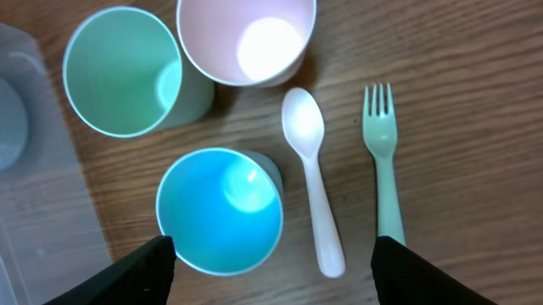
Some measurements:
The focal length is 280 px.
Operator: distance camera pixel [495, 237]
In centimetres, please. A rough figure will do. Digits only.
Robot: 21
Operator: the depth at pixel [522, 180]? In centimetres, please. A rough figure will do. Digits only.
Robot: 21
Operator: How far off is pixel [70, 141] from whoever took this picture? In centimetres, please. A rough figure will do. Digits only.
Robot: 26
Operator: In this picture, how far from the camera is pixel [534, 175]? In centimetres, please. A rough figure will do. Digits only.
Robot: 20
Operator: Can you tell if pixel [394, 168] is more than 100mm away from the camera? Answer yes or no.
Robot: Yes.
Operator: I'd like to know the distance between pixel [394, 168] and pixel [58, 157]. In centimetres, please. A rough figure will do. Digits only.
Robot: 31
